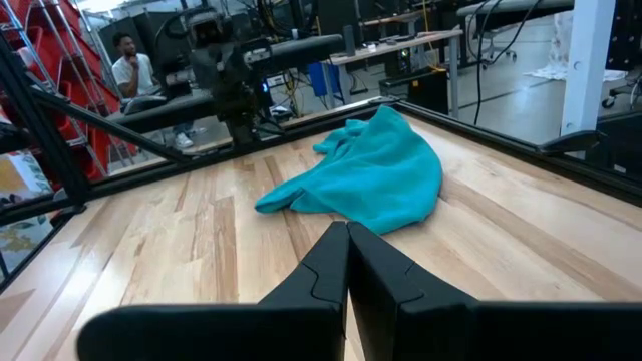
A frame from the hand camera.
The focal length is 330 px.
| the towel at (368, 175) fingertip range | 14in |
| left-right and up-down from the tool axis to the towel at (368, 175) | 2in to the right, 4in down |
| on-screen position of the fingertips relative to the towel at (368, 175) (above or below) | below |
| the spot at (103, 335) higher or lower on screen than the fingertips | lower |
